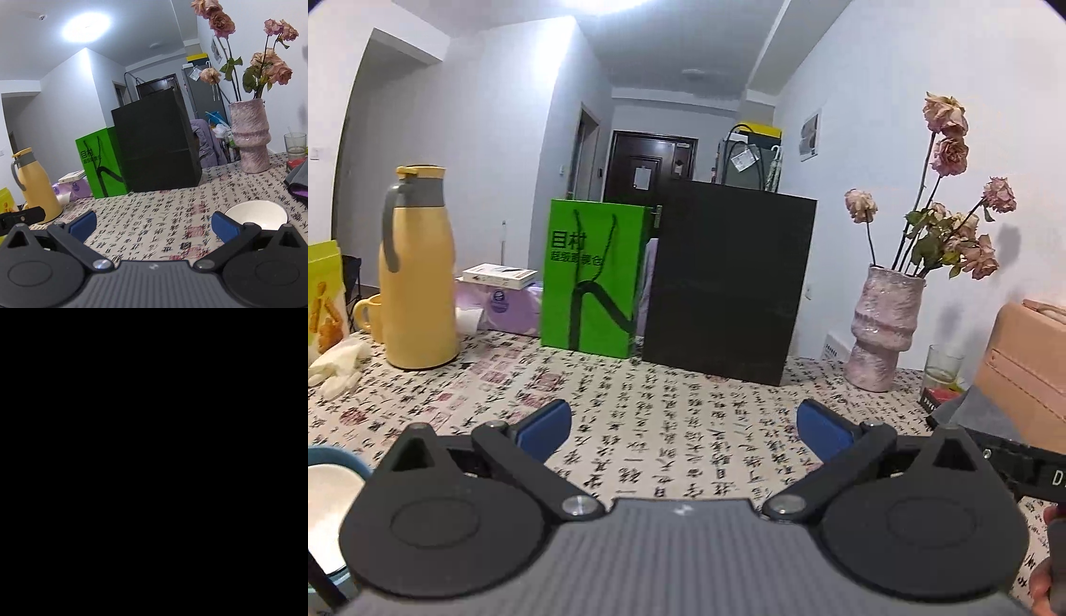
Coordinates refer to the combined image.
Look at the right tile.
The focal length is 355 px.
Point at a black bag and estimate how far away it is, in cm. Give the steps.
Pixel: (725, 285)
Edge pixels: (713, 375), (742, 189)
Size in the image = √((742 − 713)² + (375 − 189)²) = 188 px
Physical size ≈ 33.4 cm
Distance from the camera = focal length × physical size ÷ size in the image = 355 × 33.4 ÷ 188 = 63.1 cm
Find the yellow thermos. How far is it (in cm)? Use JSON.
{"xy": [415, 270], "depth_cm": 41.5}
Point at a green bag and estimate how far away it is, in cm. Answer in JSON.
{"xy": [590, 280], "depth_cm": 62.2}
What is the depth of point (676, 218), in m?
0.598
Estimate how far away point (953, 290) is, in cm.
81.5
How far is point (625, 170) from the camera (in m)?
4.726
